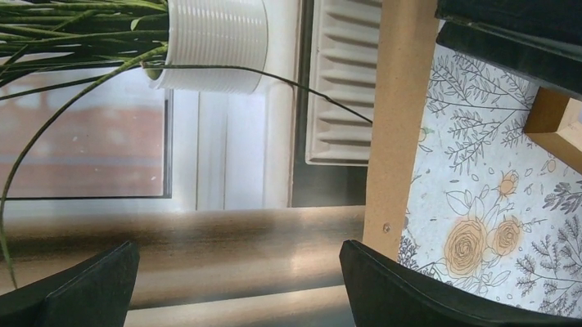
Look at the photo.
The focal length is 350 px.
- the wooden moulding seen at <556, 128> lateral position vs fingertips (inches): right: 8
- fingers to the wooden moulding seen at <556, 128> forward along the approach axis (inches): 4
